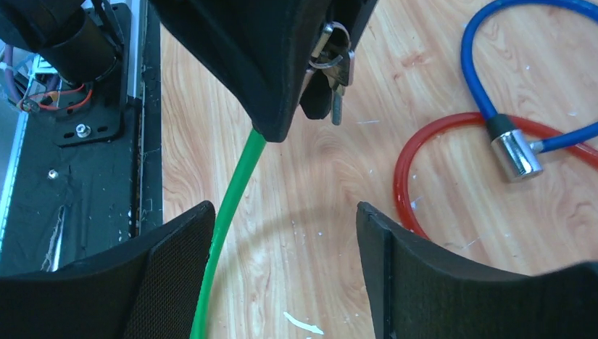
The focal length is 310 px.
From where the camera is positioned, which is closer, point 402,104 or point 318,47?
point 318,47

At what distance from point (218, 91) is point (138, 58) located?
0.121m

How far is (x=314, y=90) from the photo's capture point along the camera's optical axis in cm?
14.9

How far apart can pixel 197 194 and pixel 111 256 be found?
0.716 feet

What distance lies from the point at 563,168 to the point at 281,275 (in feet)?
0.897

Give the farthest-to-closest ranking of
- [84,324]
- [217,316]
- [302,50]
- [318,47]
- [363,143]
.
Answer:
[363,143]
[217,316]
[318,47]
[302,50]
[84,324]

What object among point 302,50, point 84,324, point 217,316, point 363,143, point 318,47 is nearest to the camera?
point 84,324

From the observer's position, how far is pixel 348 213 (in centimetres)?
27.9

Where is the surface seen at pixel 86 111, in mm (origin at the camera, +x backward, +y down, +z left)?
(-330, -62, 228)

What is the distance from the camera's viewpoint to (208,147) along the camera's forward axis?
1.032ft

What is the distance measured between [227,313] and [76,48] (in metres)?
0.290

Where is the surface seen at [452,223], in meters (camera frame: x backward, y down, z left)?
(-0.270, 0.047, -0.134)

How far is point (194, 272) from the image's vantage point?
0.392 feet

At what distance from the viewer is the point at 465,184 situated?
0.931 feet

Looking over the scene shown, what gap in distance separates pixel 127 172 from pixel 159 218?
0.063 m

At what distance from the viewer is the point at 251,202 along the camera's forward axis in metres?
0.289

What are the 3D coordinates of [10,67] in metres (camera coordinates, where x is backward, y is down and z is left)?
(-0.362, -0.120, 0.339)

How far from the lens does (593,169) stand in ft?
0.925

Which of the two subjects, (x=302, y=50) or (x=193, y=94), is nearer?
(x=302, y=50)

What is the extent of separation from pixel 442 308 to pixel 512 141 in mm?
261

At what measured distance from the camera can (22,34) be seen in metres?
0.258

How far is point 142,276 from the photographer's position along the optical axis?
0.079 meters

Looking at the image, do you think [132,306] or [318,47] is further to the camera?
[318,47]
